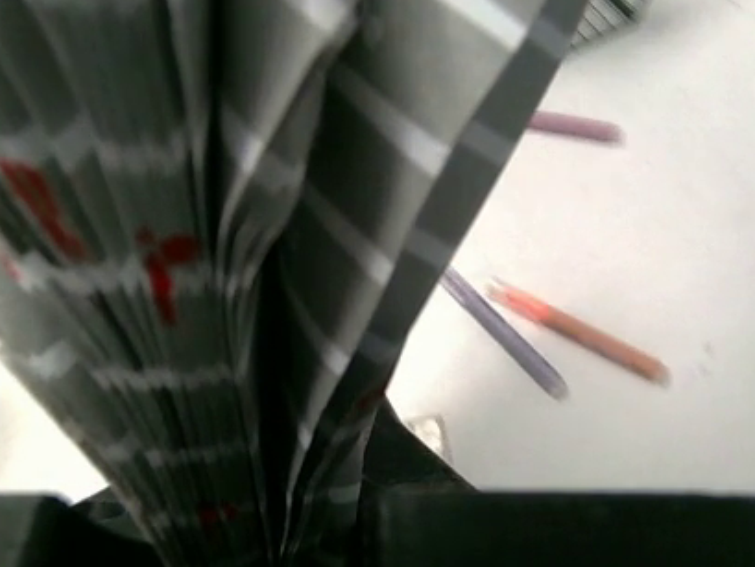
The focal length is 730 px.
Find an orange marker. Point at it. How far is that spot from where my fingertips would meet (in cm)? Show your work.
Where the fingertips would meet: pixel (316, 378), depth ~ 14.9 cm
Orange marker: pixel (510, 298), depth ~ 46.4 cm
Forward = object depth - fingertip depth = 46.4 - 14.9 = 31.5 cm
Right of the fingertips ~ 11.3 cm
Down from the fingertips ~ -1.6 cm
Straight-line distance = sqrt(forward**2 + right**2 + down**2) = sqrt(31.5**2 + 11.3**2 + (-1.6)**2) = 33.5 cm
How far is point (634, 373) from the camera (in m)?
0.438
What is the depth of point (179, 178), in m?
0.051
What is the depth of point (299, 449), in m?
0.068
